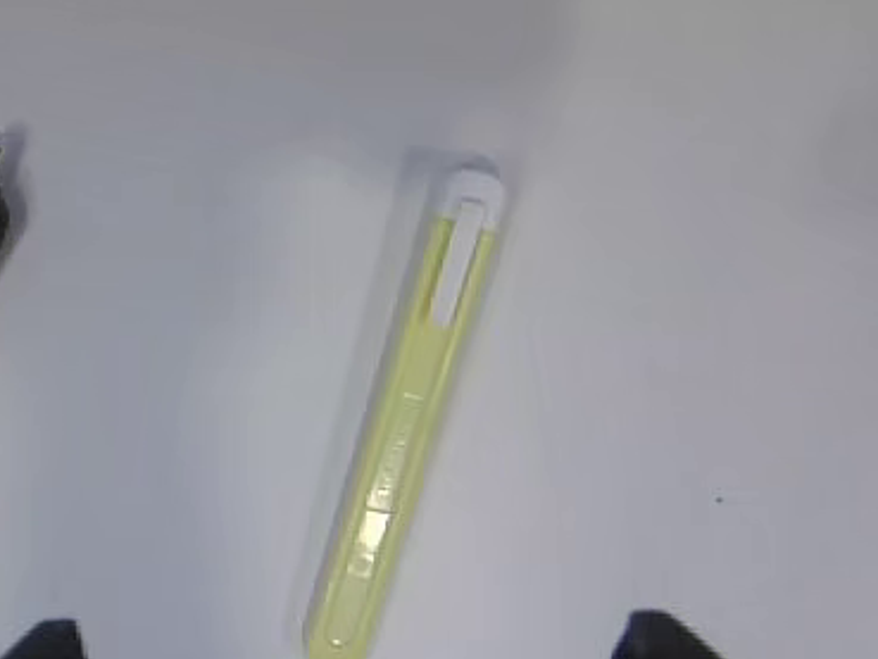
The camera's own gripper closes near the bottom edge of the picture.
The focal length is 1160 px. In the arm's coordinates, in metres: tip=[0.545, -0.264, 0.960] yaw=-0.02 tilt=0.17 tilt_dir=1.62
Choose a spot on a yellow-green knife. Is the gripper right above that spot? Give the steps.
Yellow-green knife: at (419, 367)
Spot straight below the gripper: (333, 331)
Offset right in the image ≈ 0.020 m
Offset up in the image ≈ -0.007 m
Image right, in the arm's axes = (cos(yaw), sin(yaw)) = (cos(-0.02), sin(-0.02)) = (1.000, -0.020)
Image up, in the arm's axes = (-sin(yaw), cos(yaw)) = (0.020, 1.000)
Move = offset right * image right + offset up * image up = 0.020 * (1.000, -0.020) + (-0.007) * (0.020, 1.000) = (0.020, -0.007) m
Goal = tip + move = (0.545, -0.264) + (0.020, -0.007) = (0.565, -0.271) m
Length of the move = sqrt(0.020^2 + (-0.007)^2) = 0.021 m
Lined up (within 0.02 m)? 0.021 >= 0.02, so no
